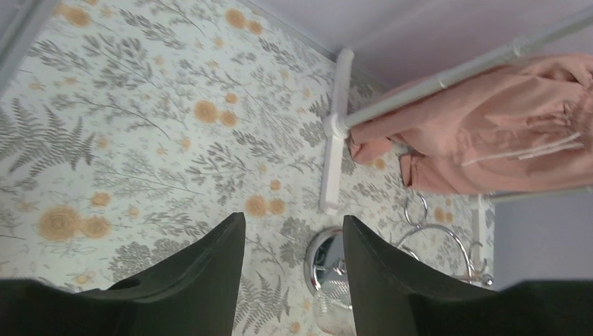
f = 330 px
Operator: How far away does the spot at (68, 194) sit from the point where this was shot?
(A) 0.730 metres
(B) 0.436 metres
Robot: (B)
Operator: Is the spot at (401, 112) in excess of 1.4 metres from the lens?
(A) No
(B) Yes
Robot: (A)
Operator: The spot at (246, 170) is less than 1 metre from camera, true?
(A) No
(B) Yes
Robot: (B)
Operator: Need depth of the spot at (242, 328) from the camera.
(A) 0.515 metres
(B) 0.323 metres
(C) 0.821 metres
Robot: (A)
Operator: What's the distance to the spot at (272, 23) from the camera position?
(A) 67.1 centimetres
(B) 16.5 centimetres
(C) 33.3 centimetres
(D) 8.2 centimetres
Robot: (A)
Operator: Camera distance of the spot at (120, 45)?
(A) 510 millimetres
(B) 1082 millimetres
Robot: (A)
